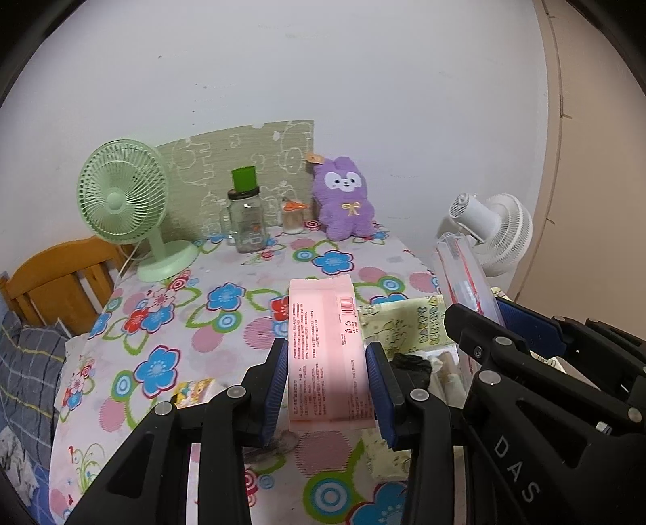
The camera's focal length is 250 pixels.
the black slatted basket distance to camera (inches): Not visible
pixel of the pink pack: (329,355)
